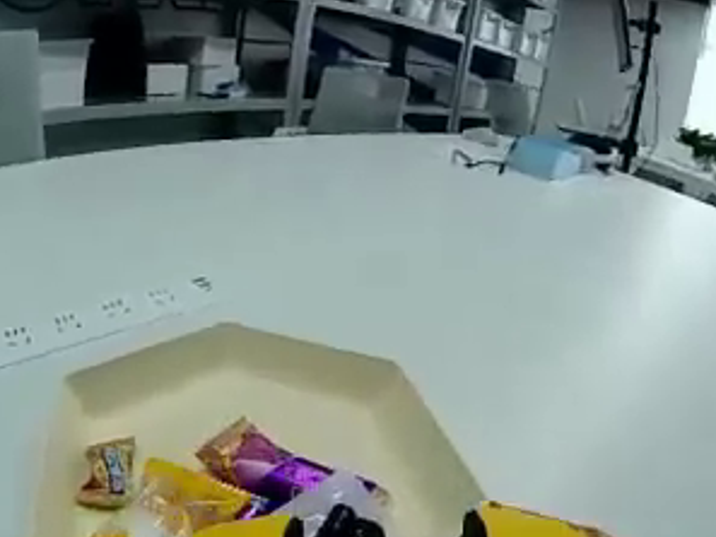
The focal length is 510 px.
Input: Determine whether point [191, 18] is positioned at a distance of less than 3 m from the camera. True or false?
Output: true
Input: Measured from the camera, is point [66, 18] farther than point [594, 441]? True or false?
Output: true
Input: How far does the camera sit from point [292, 396]?
Output: about 0.29 m
Input: So how far away from us is point [290, 92] in this picture?
Output: about 2.31 m
Input: camera-to-point [572, 169] minus camera-to-point [326, 193]?
Output: about 0.51 m
